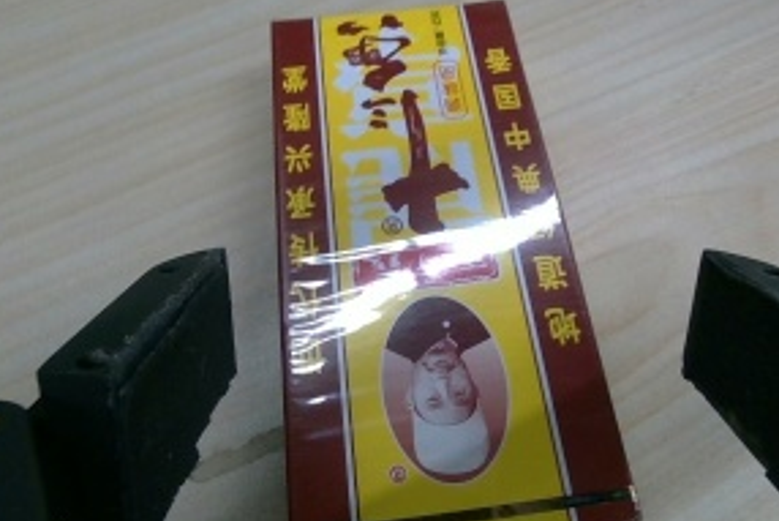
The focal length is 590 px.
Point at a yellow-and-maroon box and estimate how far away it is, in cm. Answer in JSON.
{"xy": [458, 454], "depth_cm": 10.1}
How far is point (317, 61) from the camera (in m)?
0.14
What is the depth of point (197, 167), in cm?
15.5
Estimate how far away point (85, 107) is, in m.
0.16
